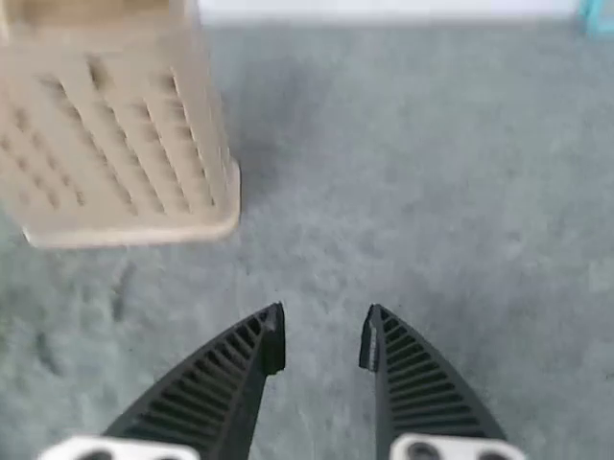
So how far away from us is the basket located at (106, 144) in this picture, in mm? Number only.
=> 221
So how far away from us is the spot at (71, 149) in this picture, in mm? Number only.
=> 221
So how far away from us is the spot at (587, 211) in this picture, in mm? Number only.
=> 302
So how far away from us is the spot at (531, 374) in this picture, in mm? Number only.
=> 245
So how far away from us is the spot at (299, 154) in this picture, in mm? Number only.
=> 332
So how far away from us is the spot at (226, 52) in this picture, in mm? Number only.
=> 413
